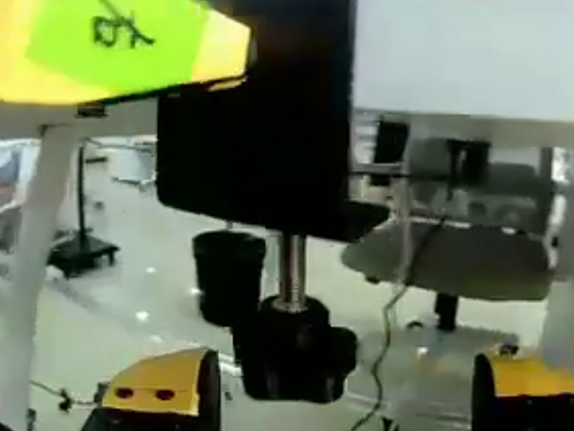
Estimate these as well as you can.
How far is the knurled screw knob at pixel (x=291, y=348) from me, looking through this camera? The camera is 109 millimetres from the knurled screw knob at pixel (x=291, y=348).
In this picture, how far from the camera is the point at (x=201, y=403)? That's 88 millimetres.
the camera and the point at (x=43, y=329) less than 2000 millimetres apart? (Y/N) Y.
